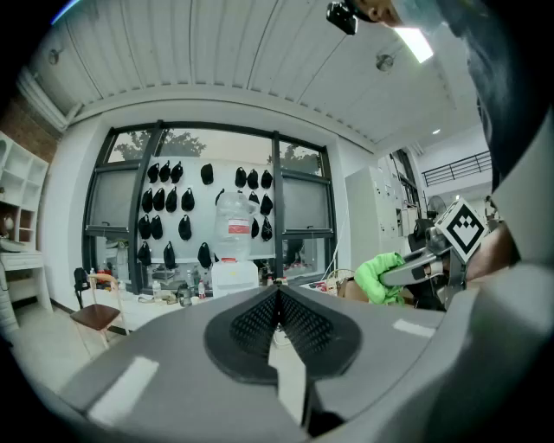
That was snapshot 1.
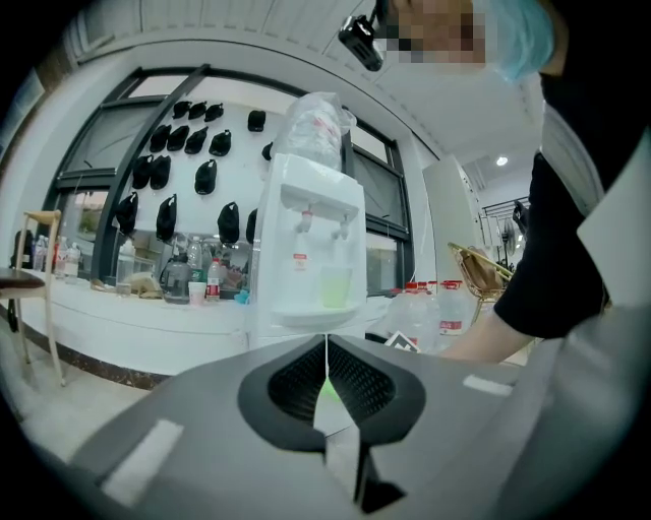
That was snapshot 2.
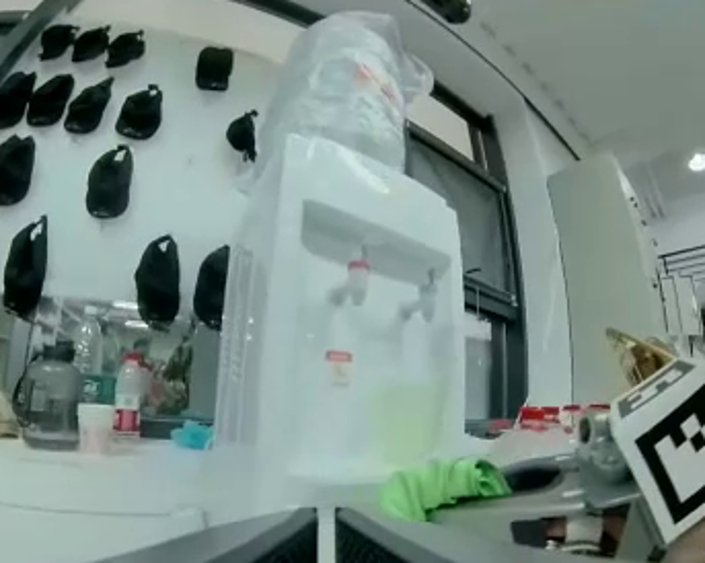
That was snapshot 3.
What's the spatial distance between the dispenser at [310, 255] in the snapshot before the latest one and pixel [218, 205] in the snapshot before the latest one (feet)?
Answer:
2.8 feet
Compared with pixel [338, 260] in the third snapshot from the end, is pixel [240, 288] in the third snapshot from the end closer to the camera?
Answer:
yes
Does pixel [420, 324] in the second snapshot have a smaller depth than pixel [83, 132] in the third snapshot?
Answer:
yes
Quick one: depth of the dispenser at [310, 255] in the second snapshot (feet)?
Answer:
1.3 feet
